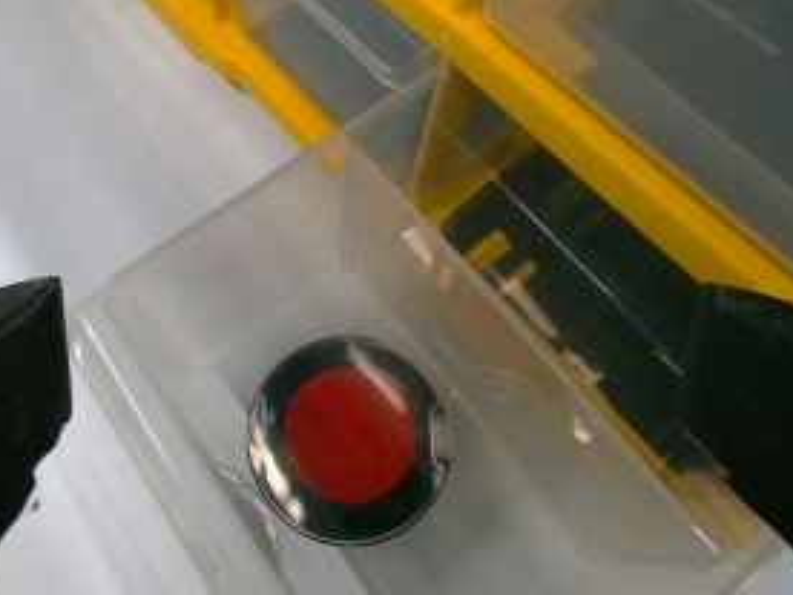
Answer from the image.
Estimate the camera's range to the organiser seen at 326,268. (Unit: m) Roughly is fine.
roughly 0.24 m
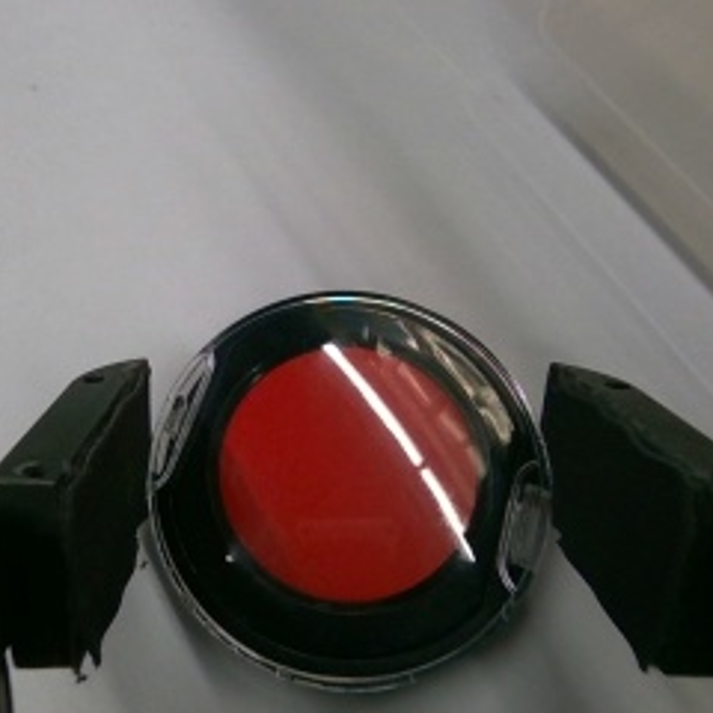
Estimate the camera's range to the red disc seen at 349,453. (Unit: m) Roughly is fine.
roughly 0.09 m
